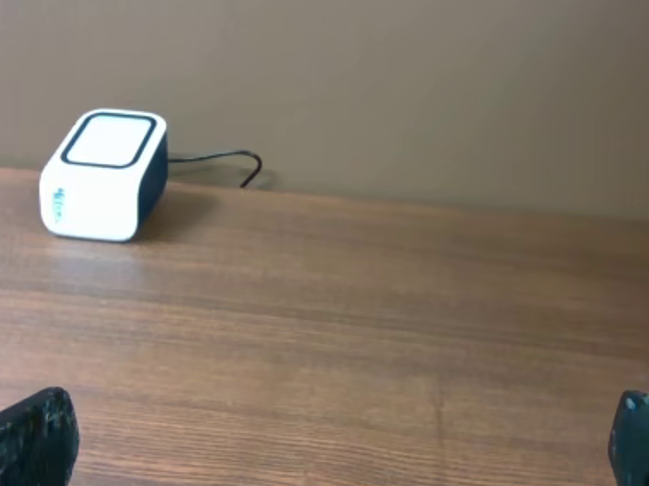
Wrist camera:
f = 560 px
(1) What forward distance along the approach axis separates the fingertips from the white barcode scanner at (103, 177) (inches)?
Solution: About 15.0 inches
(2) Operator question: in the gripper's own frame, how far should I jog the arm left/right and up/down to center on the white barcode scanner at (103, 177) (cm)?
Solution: 21.4 centimeters left, 10.3 centimeters down
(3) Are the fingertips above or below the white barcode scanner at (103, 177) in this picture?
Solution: Below
